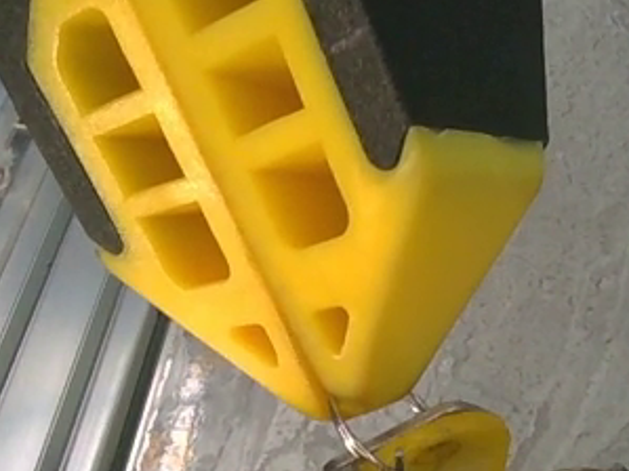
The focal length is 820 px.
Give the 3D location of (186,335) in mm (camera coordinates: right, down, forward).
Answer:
(-45, 36, 296)

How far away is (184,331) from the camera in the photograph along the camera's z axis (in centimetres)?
29.6

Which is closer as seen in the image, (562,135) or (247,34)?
(247,34)

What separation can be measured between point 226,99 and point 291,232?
0.053ft

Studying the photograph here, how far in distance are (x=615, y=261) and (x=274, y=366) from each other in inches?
8.98

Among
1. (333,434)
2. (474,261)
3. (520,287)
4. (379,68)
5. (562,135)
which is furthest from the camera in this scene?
(562,135)

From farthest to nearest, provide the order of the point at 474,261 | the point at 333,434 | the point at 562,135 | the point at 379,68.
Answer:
the point at 562,135 → the point at 333,434 → the point at 474,261 → the point at 379,68

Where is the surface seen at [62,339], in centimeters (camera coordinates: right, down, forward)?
(-8.9, 3.7, 30.0)

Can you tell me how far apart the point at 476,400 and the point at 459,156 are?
0.200m

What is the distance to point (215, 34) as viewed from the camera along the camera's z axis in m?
0.086

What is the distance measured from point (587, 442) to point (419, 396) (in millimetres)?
57

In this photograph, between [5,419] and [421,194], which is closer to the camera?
[421,194]

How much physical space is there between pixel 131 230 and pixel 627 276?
234 mm

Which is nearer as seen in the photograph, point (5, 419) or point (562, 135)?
point (5, 419)

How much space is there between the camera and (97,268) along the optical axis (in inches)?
12.45

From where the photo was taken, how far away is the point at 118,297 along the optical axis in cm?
30.8

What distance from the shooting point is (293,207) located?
94 mm

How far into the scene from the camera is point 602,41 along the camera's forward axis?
0.360 m

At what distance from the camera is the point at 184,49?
0.089m

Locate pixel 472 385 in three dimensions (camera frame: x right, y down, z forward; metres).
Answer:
(0.054, 0.051, 0.274)

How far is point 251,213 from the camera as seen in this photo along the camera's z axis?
0.093 meters

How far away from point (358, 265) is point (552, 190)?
24.6 cm

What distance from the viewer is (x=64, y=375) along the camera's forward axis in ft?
0.958
